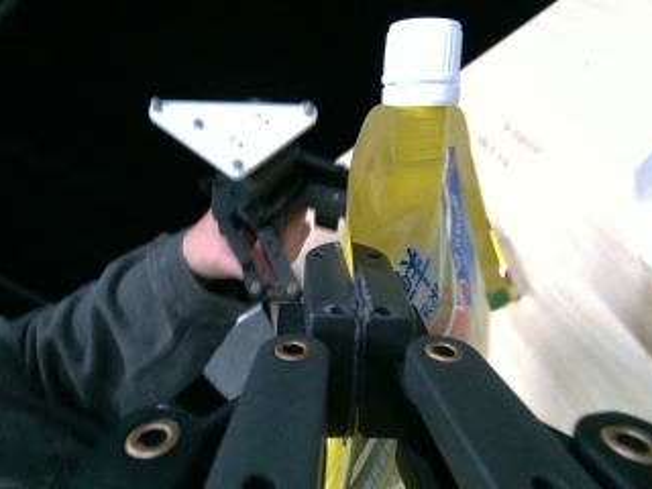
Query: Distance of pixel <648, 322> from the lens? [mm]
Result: 271 mm
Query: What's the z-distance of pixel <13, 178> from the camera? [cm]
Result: 96.5 cm
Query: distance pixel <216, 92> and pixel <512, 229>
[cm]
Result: 82.9 cm
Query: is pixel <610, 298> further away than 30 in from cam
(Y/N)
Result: N
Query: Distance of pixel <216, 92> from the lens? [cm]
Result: 99.9 cm
